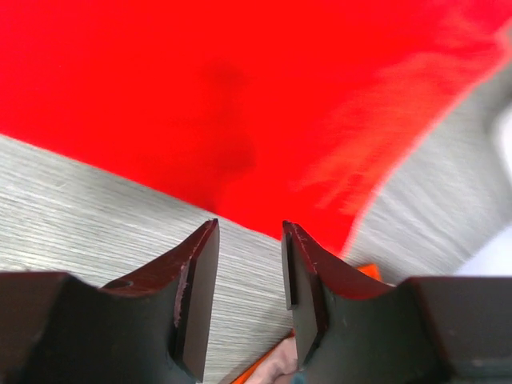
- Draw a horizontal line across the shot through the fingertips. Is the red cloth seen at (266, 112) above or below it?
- above
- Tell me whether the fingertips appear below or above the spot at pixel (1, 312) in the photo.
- above
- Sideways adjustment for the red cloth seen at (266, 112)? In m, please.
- 0.007 meters right
